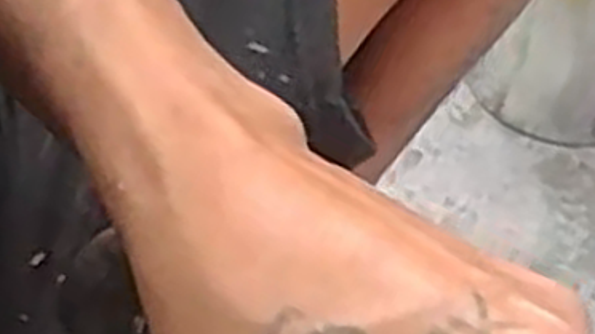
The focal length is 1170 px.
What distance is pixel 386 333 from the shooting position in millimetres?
233

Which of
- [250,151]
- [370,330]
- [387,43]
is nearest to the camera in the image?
[370,330]

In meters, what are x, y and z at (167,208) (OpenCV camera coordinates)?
(-0.028, 0.009, 0.254)

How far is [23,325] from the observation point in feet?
1.44

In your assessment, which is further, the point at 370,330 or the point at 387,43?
the point at 387,43

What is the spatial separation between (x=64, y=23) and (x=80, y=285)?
87 millimetres

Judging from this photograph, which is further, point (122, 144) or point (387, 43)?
point (387, 43)

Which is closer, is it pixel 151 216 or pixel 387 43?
pixel 151 216

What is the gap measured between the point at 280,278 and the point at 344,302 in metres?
0.01

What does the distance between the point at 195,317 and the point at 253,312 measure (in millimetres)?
14

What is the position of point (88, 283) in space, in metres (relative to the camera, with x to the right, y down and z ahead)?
(-0.059, 0.033, 0.337)

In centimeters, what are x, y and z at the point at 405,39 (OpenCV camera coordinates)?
(4.8, -5.7, 51.3)

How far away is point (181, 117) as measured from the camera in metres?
0.26

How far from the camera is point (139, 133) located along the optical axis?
0.859ft

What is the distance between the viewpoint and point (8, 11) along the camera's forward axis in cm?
29.3

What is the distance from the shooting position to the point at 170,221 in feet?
0.83

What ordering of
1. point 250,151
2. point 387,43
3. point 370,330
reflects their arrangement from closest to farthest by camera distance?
1. point 370,330
2. point 250,151
3. point 387,43

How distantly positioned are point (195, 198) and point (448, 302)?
0.06 metres

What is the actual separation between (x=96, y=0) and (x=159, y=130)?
0.04 meters

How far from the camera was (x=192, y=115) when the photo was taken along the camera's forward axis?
0.864ft

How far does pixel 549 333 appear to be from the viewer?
0.23m

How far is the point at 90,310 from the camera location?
0.33 metres

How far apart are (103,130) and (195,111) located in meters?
0.02
